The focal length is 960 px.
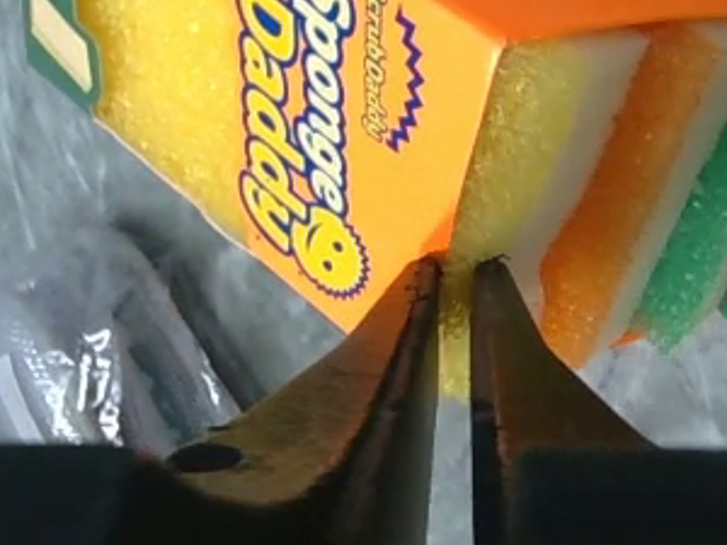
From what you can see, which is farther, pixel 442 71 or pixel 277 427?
pixel 442 71

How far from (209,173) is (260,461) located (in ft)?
0.349

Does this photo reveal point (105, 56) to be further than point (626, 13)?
Yes

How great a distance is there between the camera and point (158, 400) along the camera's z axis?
33.6 cm

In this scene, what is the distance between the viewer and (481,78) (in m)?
0.118

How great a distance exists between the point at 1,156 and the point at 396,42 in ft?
1.114

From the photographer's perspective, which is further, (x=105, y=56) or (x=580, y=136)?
(x=105, y=56)

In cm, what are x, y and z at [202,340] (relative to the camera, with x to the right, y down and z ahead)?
(-5.7, 2.4, 35.8)

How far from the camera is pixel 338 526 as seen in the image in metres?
0.068

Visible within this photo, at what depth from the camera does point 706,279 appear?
0.542ft

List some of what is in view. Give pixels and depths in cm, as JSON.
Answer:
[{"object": "lone orange pack", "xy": [401, 78], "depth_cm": 12.9}]

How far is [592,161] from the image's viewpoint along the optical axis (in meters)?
0.135

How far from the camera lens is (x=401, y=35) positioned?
125mm

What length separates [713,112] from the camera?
0.139 m

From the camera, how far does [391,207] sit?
0.467 feet

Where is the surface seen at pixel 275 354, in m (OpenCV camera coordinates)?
(-0.028, 0.027, 0.328)

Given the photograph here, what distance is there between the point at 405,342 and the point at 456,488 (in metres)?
0.185

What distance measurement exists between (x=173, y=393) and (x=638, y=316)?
0.668ft
